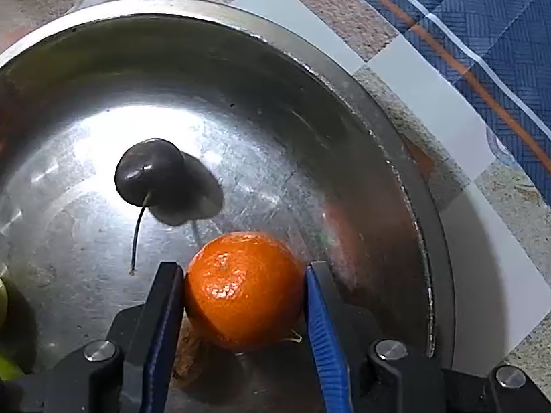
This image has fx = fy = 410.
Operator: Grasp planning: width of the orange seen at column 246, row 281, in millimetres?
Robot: approx. 33 millimetres
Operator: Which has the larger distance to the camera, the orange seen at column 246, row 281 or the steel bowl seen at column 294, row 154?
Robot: the steel bowl
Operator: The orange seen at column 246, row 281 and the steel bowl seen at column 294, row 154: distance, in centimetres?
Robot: approx. 5.8 centimetres
